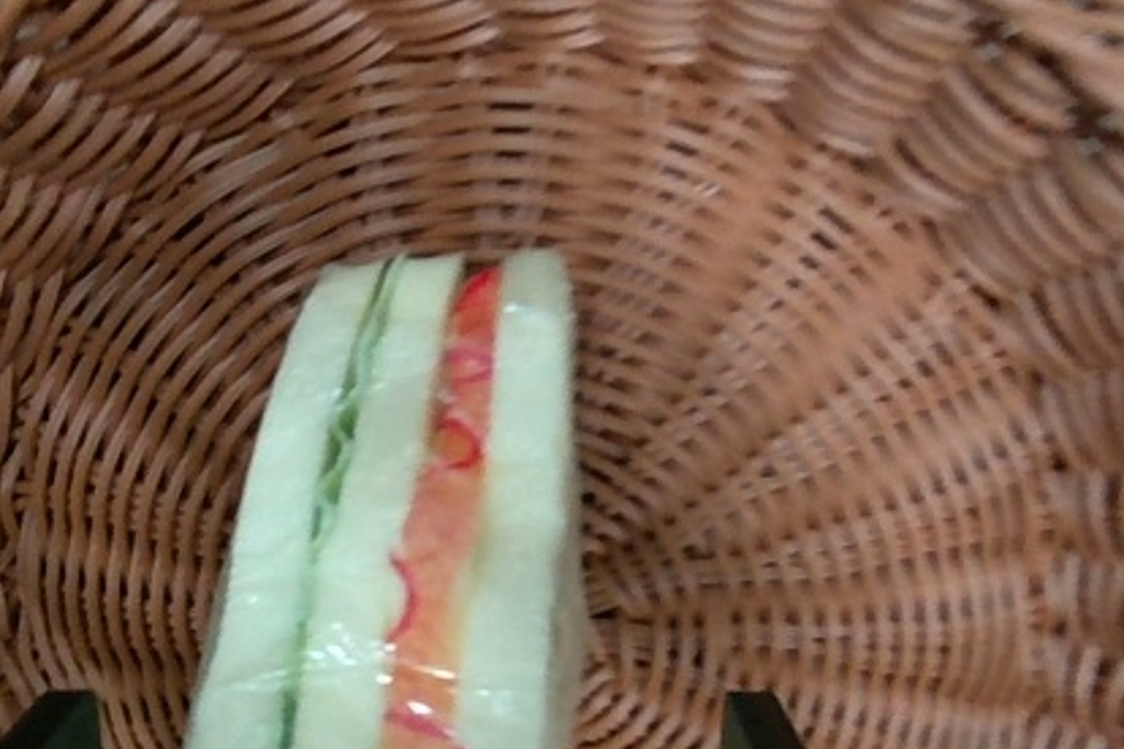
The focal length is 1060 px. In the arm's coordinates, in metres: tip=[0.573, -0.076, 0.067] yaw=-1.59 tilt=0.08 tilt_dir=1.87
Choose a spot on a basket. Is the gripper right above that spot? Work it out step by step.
Basket: at (900, 194)
Going straight down, the gripper lands at: (420, 706)
Offset right in the image ≈ 0.084 m
Offset up in the image ≈ 0.077 m
Image right, in the arm's axes = (cos(yaw), sin(yaw)) = (cos(-1.59), sin(-1.59)) = (-0.019, -1.000)
Image up, in the arm's axes = (-sin(yaw), cos(yaw)) = (1.000, -0.019)
Move = offset right * image right + offset up * image up = 0.084 * (-0.019, -1.000) + 0.077 * (1.000, -0.019) = (0.075, -0.085) m
Goal = tip + move = (0.573, -0.076) + (0.075, -0.085) = (0.648, -0.161) m
Distance to move = sqrt(0.075^2 + (-0.085)^2) = 0.113 m
Lined up (within 0.02 m)? 0.113 >= 0.02, so no
